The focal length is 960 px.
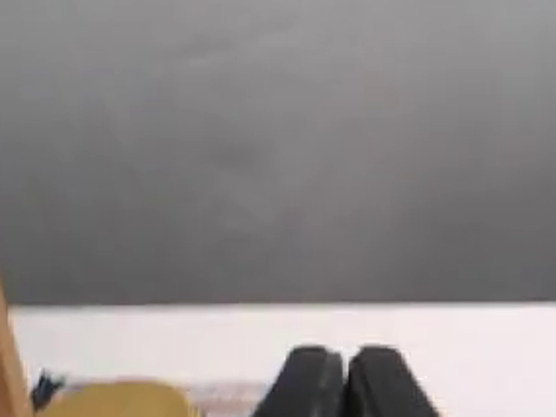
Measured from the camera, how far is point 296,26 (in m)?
1.083

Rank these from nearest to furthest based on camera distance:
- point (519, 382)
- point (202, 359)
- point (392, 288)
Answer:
point (519, 382) → point (202, 359) → point (392, 288)

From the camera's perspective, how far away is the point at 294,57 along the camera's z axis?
1.104 meters

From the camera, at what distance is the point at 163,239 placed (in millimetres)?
1263

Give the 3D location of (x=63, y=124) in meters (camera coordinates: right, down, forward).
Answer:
(-0.262, -0.103, 1.200)

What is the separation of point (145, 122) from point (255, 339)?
439 mm

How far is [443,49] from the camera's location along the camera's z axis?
3.480 feet

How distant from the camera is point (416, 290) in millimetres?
1240

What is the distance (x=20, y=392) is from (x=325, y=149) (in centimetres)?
63.4

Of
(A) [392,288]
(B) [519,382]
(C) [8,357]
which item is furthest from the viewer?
(A) [392,288]

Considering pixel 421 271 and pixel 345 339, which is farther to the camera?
pixel 421 271

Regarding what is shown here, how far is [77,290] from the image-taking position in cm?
133.6

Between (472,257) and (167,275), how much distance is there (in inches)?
15.82

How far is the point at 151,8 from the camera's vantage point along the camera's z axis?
1.102 m

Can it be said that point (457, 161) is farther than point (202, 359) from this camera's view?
Yes

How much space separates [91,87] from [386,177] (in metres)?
0.370

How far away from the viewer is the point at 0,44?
1160mm

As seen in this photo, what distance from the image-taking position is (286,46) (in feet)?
3.599

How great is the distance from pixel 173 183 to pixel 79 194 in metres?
0.128

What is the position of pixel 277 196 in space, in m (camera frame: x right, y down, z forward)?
(-0.001, -0.015, 1.203)

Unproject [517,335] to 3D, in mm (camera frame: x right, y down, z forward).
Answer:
(189, 100, 754)

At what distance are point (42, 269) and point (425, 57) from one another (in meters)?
0.602
